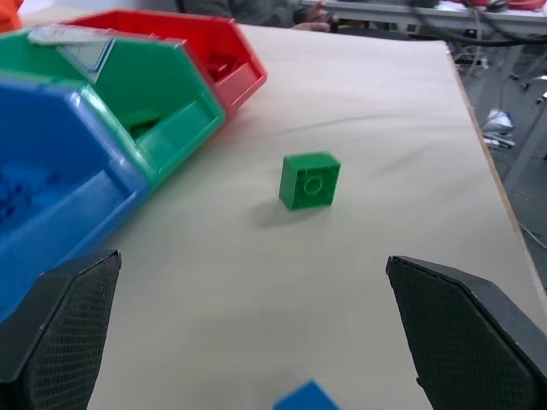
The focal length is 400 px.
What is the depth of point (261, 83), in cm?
38.1
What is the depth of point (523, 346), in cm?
6.0
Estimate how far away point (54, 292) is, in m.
0.071
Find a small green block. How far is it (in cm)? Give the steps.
Pixel: (310, 174)
Edges: (281, 181), (336, 181)
Apparent span = 336 - 281 = 55 px
Actual span ≈ 3.6 cm
Depth = focal length * actual span / apparent span = 400 * 3.6 / 55 = 26.2 cm
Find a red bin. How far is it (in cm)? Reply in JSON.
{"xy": [219, 50], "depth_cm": 38.6}
